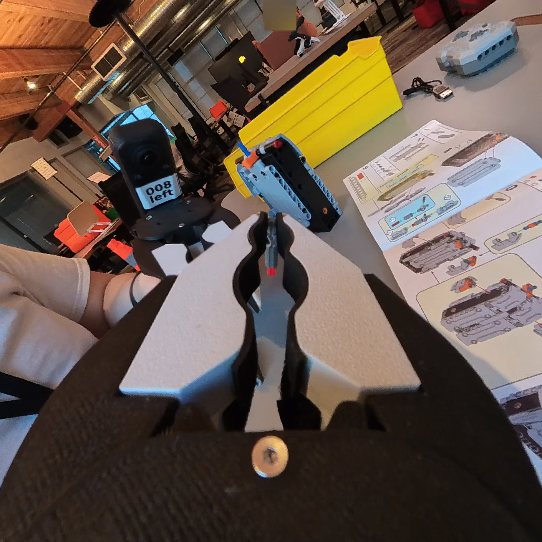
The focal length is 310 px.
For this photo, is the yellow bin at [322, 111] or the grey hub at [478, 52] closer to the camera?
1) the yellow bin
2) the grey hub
2) the grey hub
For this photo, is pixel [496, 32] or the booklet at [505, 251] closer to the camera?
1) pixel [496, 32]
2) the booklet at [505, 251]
2) the booklet at [505, 251]
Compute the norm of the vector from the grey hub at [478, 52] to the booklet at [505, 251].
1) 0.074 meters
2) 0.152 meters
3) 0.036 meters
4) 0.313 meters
4) 0.313 meters
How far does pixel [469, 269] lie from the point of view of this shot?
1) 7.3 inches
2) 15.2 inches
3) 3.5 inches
1) 7.3 inches
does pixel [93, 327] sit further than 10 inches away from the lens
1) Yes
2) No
1) Yes
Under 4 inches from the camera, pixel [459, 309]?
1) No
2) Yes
1) No
